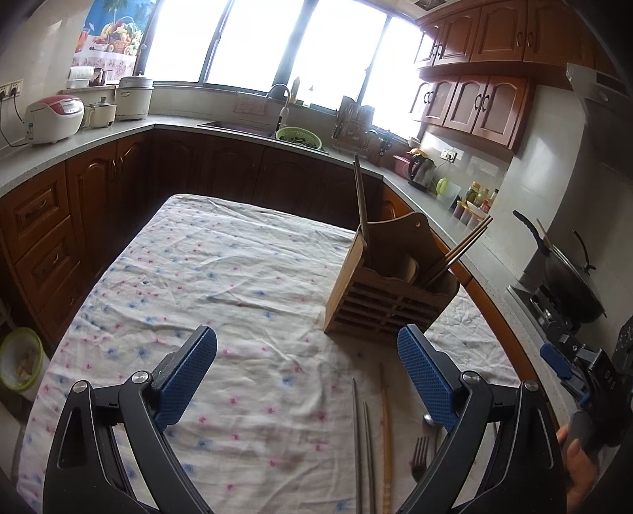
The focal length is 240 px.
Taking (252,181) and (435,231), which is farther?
(252,181)

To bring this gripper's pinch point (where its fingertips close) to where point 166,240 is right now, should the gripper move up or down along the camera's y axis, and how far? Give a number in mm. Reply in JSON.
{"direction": "up", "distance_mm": 69}

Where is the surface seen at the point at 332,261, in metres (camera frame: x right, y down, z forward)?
(0.055, 0.003, 0.482)

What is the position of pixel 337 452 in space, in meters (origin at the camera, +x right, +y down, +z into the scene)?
(0.033, 0.196, 0.189)

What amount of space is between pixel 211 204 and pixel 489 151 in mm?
1484

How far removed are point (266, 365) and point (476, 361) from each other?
0.385 m

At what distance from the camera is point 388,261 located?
32.2 cm

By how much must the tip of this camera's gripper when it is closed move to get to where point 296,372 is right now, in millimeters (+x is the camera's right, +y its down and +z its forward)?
(-10, 96, 131)

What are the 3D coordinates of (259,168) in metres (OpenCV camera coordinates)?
(-0.254, -0.515, 1.304)

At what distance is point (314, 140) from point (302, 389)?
156.4 centimetres

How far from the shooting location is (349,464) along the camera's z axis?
0.180m

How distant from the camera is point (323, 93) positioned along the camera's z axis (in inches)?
65.65

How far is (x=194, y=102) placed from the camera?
4.856 ft

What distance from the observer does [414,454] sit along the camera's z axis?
0.193 metres

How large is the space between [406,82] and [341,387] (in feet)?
7.672

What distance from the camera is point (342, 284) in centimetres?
31.1

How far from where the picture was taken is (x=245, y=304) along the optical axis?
324 millimetres

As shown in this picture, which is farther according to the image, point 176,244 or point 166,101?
point 166,101

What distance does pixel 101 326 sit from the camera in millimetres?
209

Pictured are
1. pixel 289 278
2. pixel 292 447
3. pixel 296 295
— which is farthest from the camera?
pixel 289 278

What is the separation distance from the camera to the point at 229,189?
1365 mm

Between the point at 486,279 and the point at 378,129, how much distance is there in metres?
1.467

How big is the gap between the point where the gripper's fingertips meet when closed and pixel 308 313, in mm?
221

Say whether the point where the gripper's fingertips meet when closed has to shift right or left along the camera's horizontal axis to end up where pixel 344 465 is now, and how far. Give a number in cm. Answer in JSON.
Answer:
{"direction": "right", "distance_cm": 4.1}

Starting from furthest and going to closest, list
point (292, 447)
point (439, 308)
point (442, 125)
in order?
1. point (442, 125)
2. point (439, 308)
3. point (292, 447)

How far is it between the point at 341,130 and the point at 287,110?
403mm

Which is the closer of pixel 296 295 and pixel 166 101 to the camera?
pixel 296 295
